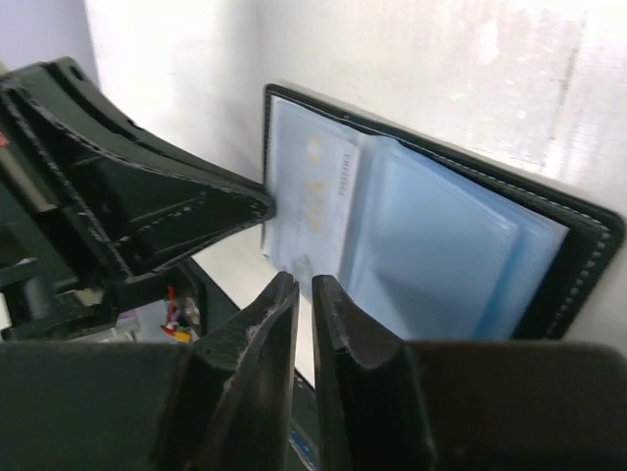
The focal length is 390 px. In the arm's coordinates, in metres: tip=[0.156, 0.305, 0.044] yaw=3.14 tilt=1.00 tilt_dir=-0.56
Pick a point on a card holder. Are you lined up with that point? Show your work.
Card holder: at (438, 235)
Spot straight below the gripper: (360, 259)
Gap right in the picture ≈ 0.036 m
Gap up in the picture ≈ 0.024 m
Picture right, in the arm's axes = (cos(yaw), sin(yaw)) = (cos(3.14), sin(3.14)) = (-1.000, 0.002)
Picture up, in the arm's axes = (-sin(yaw), cos(yaw)) = (-0.002, -1.000)
Move = gap right × picture right + gap up × picture up = 0.036 × (-1.000, 0.002) + 0.024 × (-0.002, -1.000) = (-0.036, -0.024) m
Goal = tip + move = (0.156, 0.305) + (-0.036, -0.024) = (0.120, 0.281) m
Distance to move = √((-0.036)² + (-0.024)²) = 0.043 m
Lined up (within 0.02 m)? 0.043 ≥ 0.02, so no
